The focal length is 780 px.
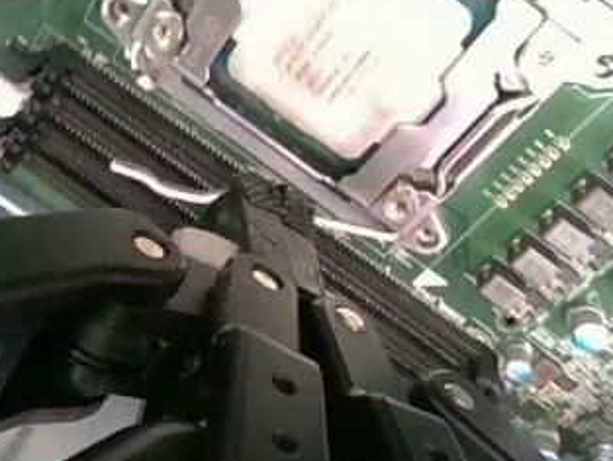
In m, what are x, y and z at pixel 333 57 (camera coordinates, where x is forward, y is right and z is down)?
(0.175, 0.006, -0.038)

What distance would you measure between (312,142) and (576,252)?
6.6 centimetres

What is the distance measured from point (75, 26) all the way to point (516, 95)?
105 millimetres

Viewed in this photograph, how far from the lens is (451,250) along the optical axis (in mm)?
202

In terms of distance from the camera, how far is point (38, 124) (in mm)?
197

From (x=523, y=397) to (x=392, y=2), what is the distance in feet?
0.378

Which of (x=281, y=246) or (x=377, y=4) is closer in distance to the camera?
(x=281, y=246)

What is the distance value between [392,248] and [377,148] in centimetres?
3.1

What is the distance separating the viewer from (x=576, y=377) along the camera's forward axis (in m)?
0.215

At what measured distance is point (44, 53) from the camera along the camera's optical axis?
18.4 centimetres

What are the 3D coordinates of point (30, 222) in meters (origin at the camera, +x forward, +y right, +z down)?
(0.097, -0.036, -0.001)

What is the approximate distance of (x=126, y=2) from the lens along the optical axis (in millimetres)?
183

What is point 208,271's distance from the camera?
0.121 meters

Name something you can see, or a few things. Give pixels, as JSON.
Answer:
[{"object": "thin wire lever", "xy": [187, 197]}]

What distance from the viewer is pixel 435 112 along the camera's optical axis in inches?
7.03

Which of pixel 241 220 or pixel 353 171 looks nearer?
pixel 241 220

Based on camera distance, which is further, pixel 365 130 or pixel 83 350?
pixel 365 130

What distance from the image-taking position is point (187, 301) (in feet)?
0.362
